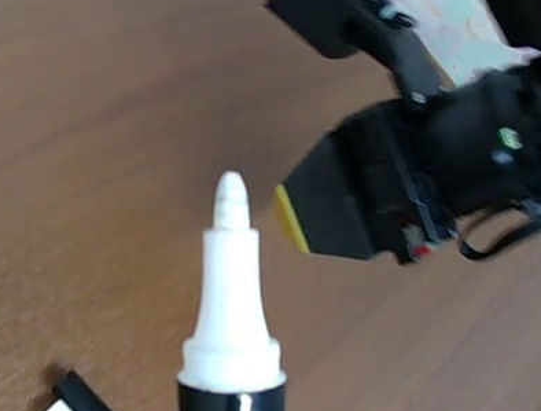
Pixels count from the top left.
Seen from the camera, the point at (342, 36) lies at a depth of 25.8 centimetres.
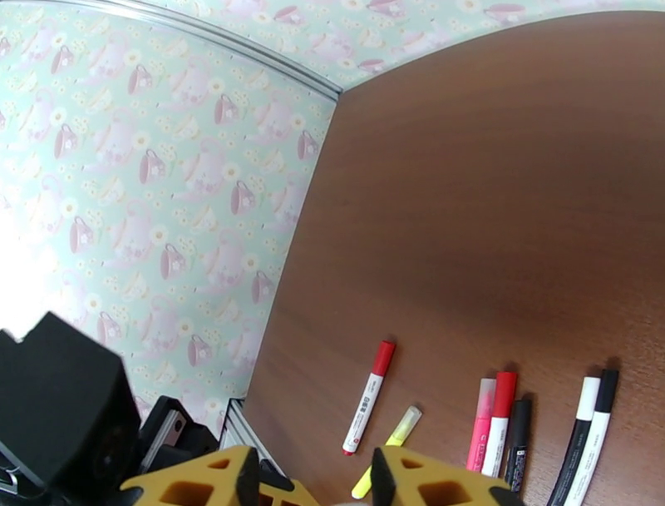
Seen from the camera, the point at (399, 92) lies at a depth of 49.7 centimetres.
